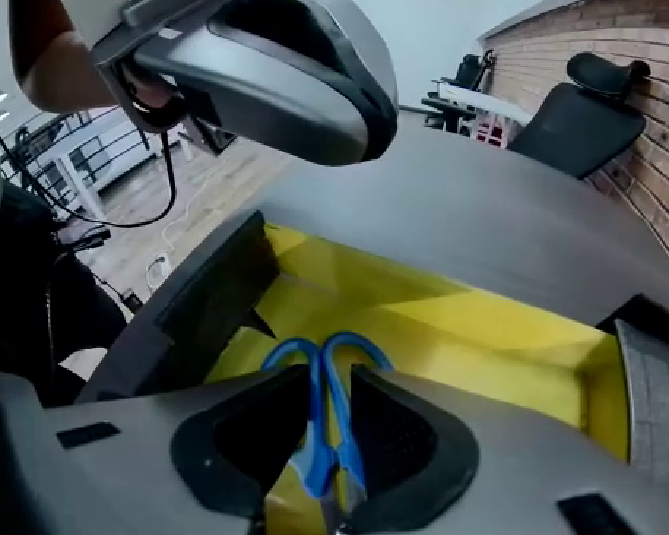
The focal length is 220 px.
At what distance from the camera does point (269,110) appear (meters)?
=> I'd estimate 0.059 m.
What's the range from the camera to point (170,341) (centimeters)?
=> Depth: 8.9 cm.
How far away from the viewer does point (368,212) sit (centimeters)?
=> That's 21.4 cm.
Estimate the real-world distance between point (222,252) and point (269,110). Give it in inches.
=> Around 2.9 in.
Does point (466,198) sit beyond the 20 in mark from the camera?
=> no
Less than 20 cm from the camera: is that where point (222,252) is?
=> yes
